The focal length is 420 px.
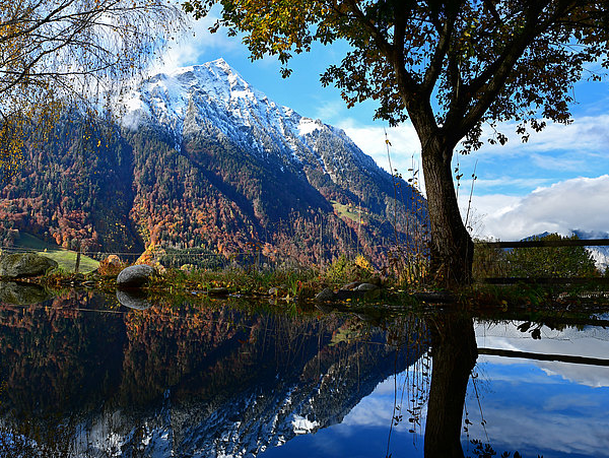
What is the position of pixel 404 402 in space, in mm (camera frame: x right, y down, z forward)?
(458, 798, 1930)

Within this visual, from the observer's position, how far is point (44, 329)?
363 centimetres

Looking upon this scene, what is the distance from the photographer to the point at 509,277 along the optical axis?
7.45 metres

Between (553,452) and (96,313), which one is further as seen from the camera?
(96,313)

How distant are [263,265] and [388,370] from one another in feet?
24.7

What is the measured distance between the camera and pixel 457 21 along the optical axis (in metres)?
8.76

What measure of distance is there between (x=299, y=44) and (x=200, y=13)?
2.52 m

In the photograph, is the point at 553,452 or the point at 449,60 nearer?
the point at 553,452

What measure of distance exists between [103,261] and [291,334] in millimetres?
10035

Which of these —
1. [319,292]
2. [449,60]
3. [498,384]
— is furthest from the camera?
[449,60]

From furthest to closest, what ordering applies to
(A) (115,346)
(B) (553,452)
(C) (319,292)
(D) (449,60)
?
1. (D) (449,60)
2. (C) (319,292)
3. (A) (115,346)
4. (B) (553,452)

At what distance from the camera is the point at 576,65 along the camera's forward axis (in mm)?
9296

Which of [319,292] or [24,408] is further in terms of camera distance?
[319,292]

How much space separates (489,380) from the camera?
7.72 ft

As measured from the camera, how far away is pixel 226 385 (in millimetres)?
2152

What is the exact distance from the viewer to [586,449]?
1.46 metres

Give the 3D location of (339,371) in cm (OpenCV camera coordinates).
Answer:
(21, 85, 251)

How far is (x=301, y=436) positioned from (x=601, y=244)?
27.6 ft

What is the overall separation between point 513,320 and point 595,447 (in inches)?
154

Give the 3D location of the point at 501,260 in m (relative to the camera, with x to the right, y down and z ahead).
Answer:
(4.01, 0.65, 8.65)

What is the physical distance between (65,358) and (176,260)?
623 inches

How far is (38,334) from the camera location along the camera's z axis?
3.36 m

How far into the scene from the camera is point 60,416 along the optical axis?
5.20ft
